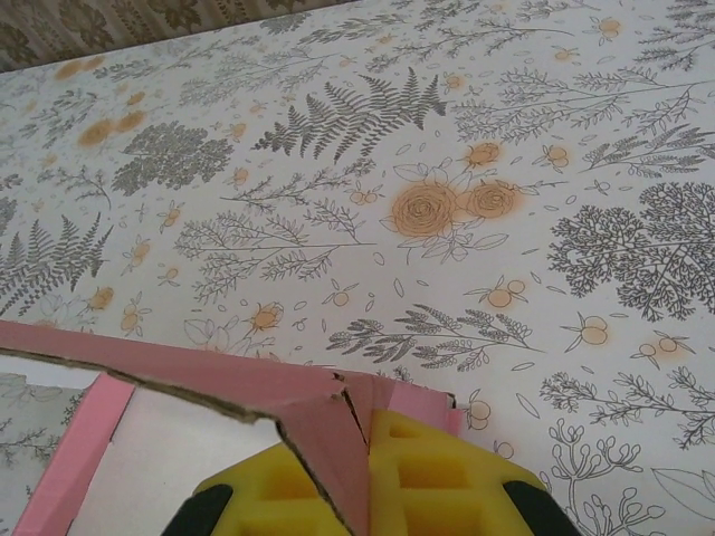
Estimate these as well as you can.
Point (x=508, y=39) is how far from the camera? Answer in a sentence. The depth of point (x=508, y=39) is 34.2 cm.
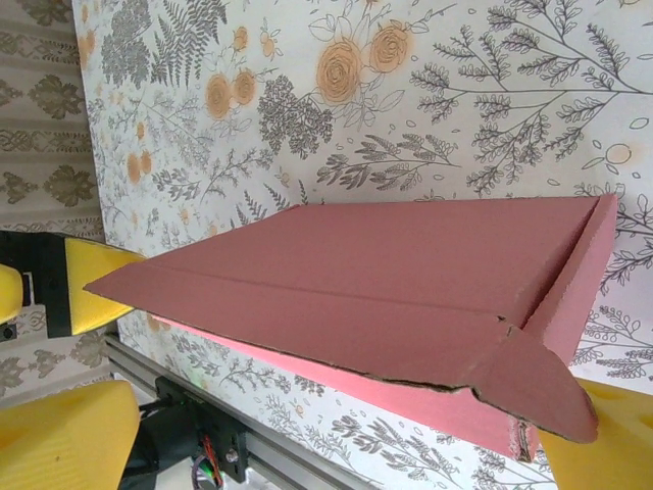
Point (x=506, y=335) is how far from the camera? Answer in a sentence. The depth of point (x=506, y=335) is 8.0 cm.
